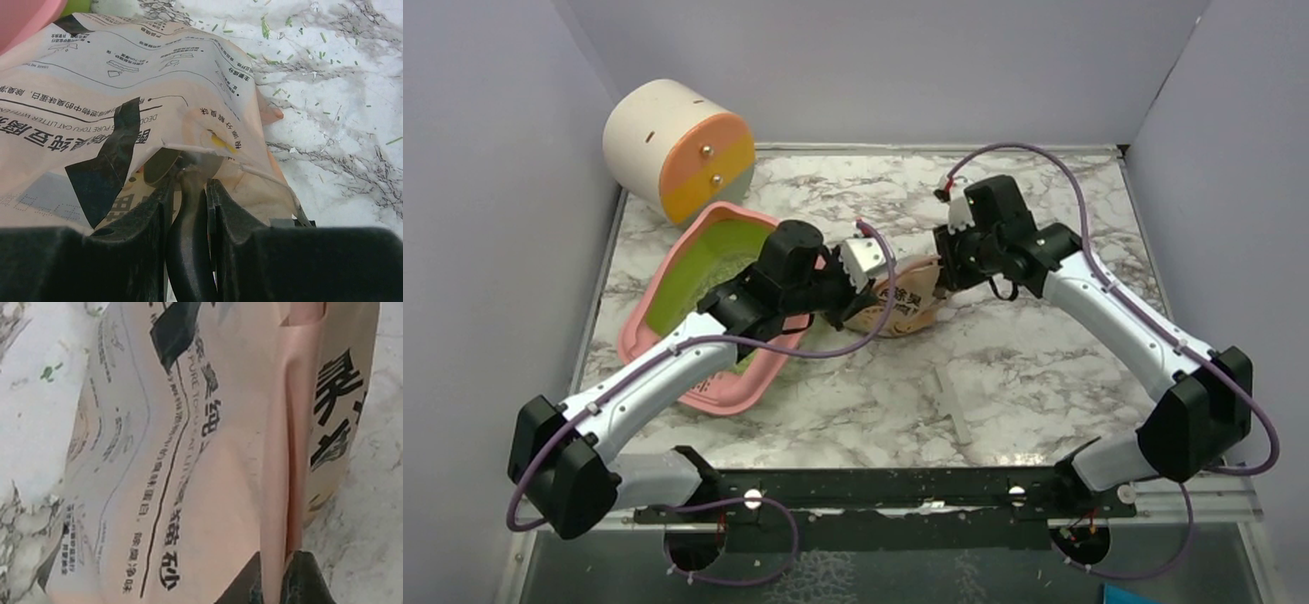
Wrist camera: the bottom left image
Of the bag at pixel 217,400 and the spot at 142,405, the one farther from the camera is the spot at 142,405.
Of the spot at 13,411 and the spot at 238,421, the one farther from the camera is the spot at 13,411.
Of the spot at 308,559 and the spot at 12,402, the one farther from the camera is the spot at 12,402.
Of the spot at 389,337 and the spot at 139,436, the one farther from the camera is the spot at 389,337.
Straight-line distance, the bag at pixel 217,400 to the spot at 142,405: 2.3 inches.
